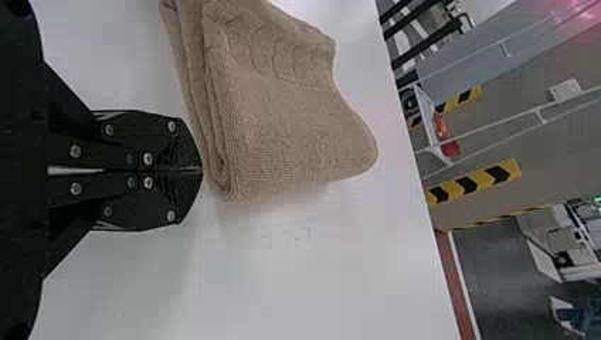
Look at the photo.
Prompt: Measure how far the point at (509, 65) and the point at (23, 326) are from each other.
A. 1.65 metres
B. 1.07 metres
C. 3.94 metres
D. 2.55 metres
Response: D. 2.55 metres

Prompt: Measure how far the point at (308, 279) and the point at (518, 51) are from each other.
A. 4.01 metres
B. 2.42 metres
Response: B. 2.42 metres

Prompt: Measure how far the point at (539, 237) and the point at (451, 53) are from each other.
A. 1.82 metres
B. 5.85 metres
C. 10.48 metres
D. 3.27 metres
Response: B. 5.85 metres

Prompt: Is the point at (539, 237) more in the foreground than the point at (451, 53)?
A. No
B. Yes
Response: A. No

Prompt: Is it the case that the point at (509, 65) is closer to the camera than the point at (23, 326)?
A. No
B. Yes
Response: A. No

